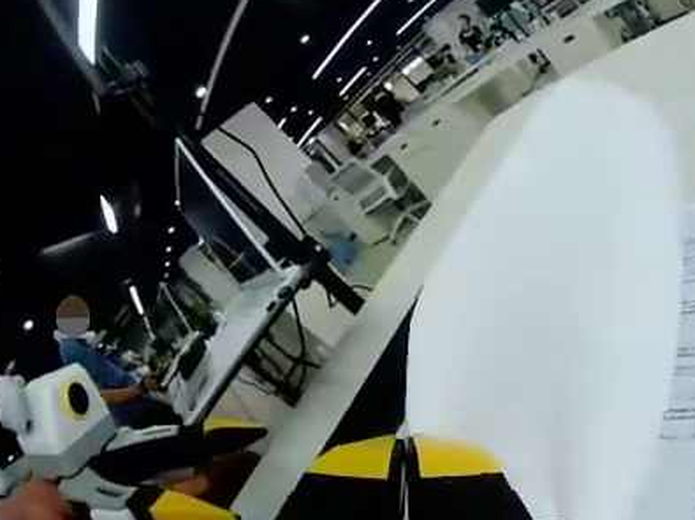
What's the distance to point column 370, row 373 from the camera position in millimetres?
413mm
how far away is point column 482, row 21 from the camera in this shot
Use millimetres.
4324mm
Going by depth from the camera, is point column 159, row 485 the nearer one relative to point column 292, row 155?
yes
Can you tell how far point column 618, row 14 is from the camera in millimetres?
2528mm
does point column 481, row 141 sit further than 470mm away from the lens
yes
What's the camera depth reading for point column 658, row 67 in millimetres?
387mm
How far is point column 292, row 155 located from point column 481, row 141 in millimetres?
4095mm
